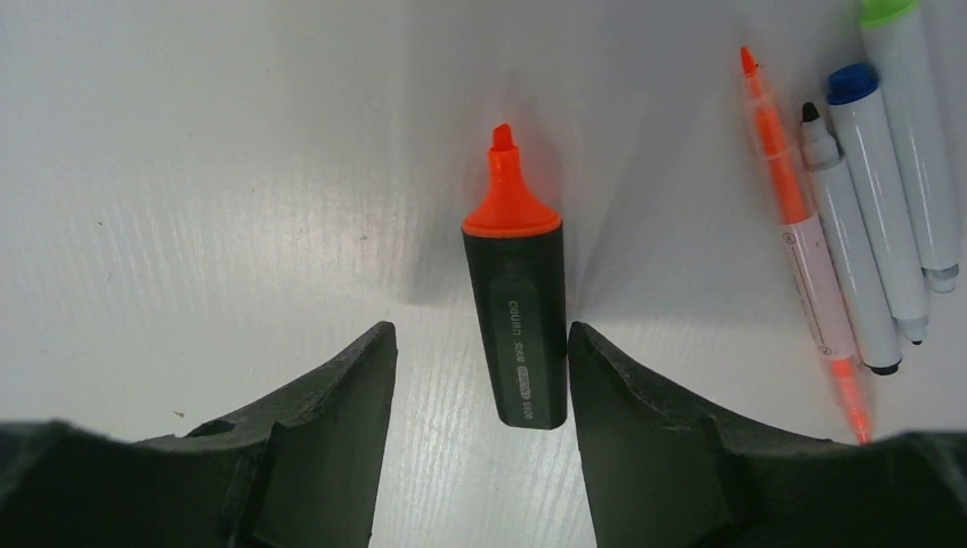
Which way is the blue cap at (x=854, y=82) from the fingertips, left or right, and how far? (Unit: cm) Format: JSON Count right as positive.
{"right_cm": 8.5}
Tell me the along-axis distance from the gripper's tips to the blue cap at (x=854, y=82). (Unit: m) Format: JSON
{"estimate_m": 0.023}
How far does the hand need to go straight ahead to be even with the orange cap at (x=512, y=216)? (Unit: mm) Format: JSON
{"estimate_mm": 11}
